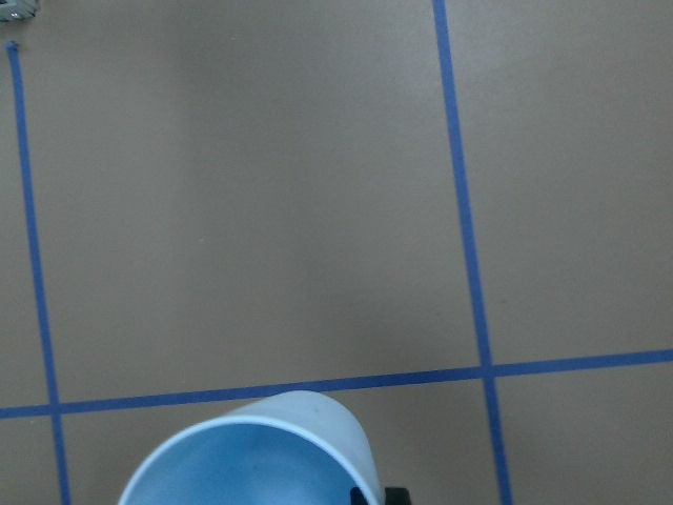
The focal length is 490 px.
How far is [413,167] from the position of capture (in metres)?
0.414

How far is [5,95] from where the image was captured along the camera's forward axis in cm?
46.0

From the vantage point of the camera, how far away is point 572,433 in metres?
0.394

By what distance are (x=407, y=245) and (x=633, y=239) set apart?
0.181 metres

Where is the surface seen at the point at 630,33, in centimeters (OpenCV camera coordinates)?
(24.0, -17.8, 39.5)

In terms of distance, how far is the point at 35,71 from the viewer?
18.00 inches

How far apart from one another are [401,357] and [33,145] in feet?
1.288

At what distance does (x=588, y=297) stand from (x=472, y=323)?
9.5 centimetres

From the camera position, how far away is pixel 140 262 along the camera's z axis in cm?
44.1

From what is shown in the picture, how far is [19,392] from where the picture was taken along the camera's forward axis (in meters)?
0.453

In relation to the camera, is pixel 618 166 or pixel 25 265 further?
pixel 25 265

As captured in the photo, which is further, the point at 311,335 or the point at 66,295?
the point at 66,295

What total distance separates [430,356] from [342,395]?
83 millimetres

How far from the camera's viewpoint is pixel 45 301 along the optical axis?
17.78 inches

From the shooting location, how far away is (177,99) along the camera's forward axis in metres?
0.440

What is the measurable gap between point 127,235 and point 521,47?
0.380 metres

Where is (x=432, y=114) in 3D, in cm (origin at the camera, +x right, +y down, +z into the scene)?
(8.2, -11.6, 41.3)

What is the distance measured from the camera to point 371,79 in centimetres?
42.0

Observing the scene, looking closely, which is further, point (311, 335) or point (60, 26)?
point (60, 26)

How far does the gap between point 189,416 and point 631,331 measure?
1.248ft

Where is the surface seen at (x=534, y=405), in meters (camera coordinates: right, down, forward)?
(0.163, 0.127, 0.398)
